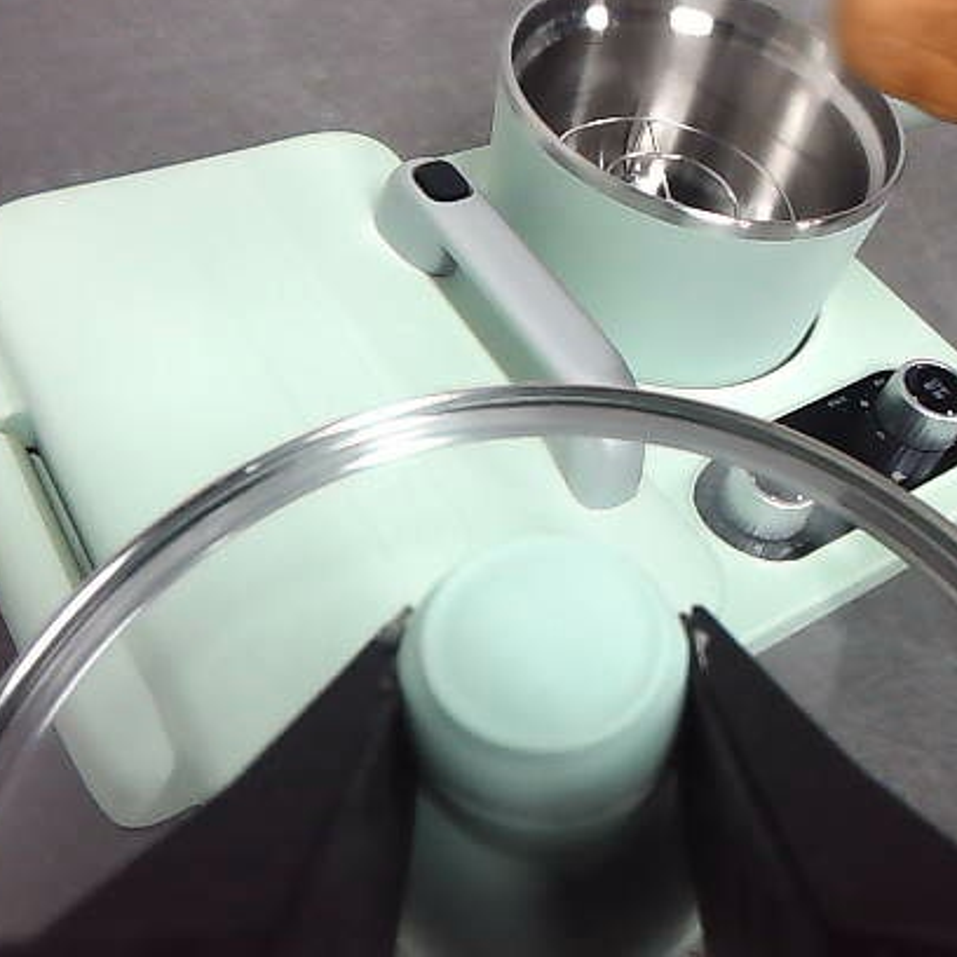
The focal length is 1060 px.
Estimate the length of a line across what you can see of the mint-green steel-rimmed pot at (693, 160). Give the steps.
Physical size ≈ 14.6 cm
Edges: (500, 68), (839, 274)
Apparent size = √((839 - 500)² + (274 - 68)²) = 397 px
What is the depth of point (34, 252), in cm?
36.4
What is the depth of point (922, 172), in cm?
65.3
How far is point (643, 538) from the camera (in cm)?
33.4
